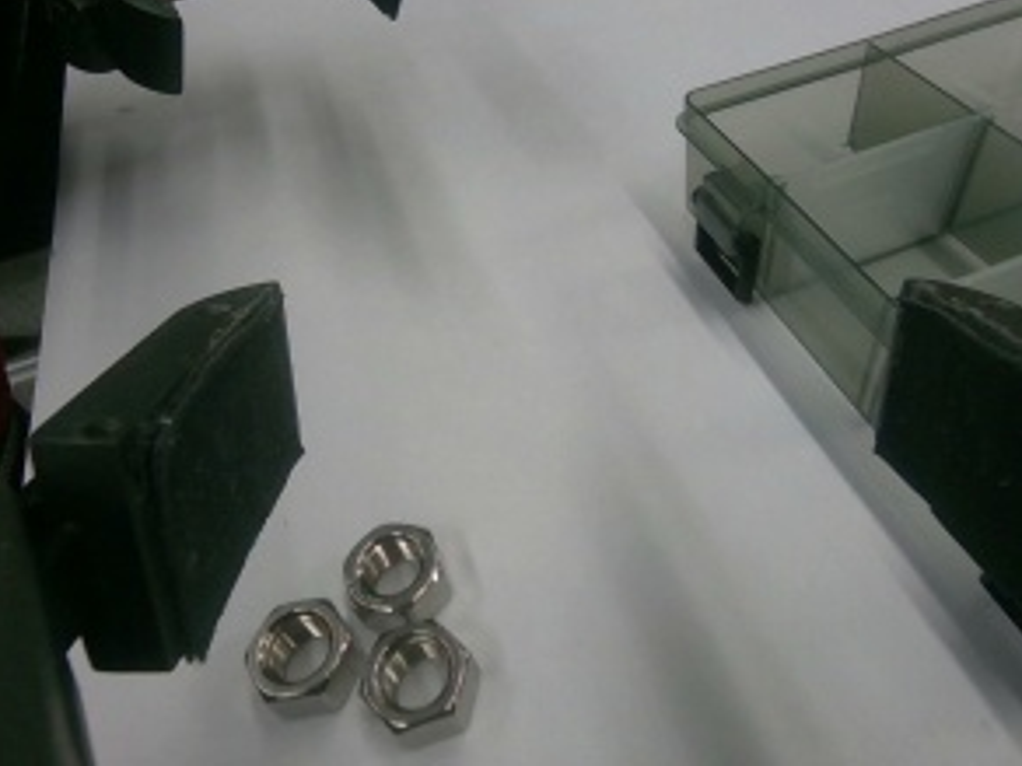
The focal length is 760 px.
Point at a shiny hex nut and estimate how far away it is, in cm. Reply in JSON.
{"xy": [397, 589], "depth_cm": 17.6}
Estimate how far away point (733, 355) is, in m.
0.211
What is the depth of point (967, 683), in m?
0.148
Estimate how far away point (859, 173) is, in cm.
19.8
